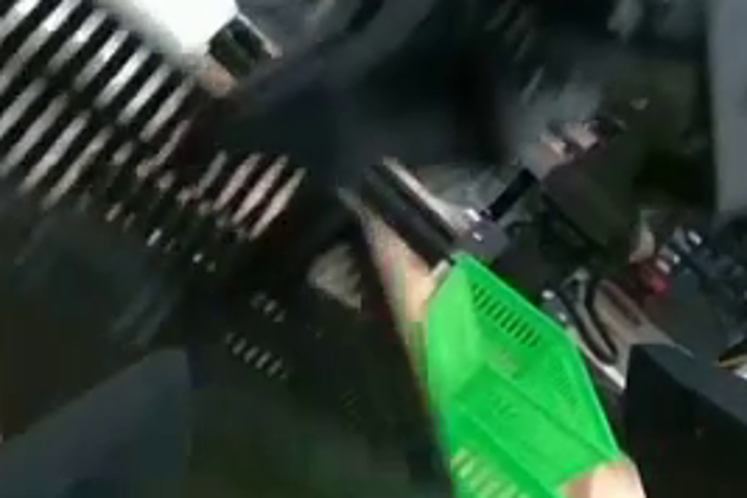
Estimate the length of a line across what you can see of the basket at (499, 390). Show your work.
True size ≈ 14.3 cm
Opposite edges: (429, 316), (611, 460)
Apparent size = √((611 − 429)² + (460 − 316)²) = 232 px
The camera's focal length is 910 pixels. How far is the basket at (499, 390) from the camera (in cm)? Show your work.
Distance = focal length × true size ÷ apparent size = 910 × 14.3 ÷ 232 = 56.1 cm
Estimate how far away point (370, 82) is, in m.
0.22
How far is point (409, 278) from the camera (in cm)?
69.6
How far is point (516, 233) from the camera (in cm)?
77.2
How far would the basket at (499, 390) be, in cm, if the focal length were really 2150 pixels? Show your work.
Distance = focal length × true size ÷ apparent size = 2150 × 14.3 ÷ 232 = 132.5 cm
